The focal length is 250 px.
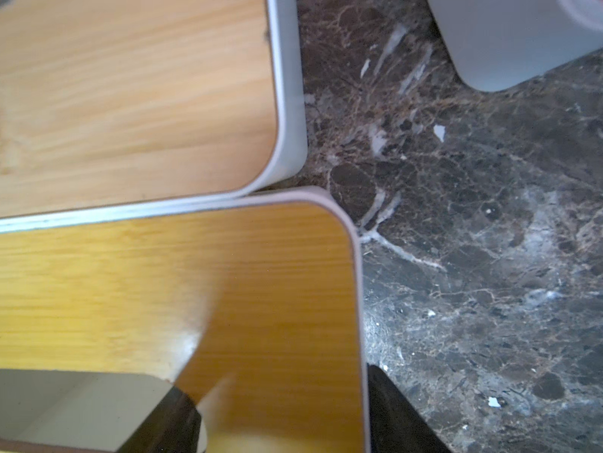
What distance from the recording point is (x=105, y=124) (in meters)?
0.064

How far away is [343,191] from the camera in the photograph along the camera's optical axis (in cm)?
15.2

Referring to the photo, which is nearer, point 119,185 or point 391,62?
point 119,185

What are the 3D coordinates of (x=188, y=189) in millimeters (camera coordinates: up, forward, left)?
(9, 62, 29)

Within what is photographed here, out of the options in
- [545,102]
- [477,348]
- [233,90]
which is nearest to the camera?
[233,90]

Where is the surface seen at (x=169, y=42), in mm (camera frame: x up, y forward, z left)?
(42, 60, 32)

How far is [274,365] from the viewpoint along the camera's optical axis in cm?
6.4

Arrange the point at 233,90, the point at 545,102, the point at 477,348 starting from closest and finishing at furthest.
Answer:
1. the point at 233,90
2. the point at 545,102
3. the point at 477,348

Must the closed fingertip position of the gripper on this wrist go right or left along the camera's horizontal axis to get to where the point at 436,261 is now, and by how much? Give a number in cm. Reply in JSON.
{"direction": "right", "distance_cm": 8.6}

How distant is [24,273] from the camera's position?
72 millimetres

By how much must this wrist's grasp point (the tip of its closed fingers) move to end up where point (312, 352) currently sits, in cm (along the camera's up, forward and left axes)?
(2.4, -3.1, -1.0)

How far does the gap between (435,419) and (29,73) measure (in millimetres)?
253

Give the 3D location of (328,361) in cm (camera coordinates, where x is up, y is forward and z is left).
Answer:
(-3.1, 6.3, -0.6)

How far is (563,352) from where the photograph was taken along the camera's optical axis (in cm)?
15.7

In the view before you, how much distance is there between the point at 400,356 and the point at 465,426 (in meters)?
0.062

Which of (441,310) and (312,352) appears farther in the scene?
(441,310)

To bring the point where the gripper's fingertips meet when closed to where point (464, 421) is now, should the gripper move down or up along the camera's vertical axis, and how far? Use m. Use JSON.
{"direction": "down", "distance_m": 0.065}

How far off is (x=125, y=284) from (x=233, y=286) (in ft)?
0.106

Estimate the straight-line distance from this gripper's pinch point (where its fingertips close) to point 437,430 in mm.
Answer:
148

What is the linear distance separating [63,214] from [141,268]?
2.8 centimetres

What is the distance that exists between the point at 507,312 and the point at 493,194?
65 mm

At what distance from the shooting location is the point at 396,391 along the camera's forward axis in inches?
3.18

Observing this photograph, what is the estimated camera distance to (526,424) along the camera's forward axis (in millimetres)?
168

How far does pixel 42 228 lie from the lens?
68 millimetres

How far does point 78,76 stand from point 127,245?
0.044m

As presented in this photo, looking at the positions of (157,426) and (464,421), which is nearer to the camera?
(157,426)

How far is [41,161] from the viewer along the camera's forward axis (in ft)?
0.221
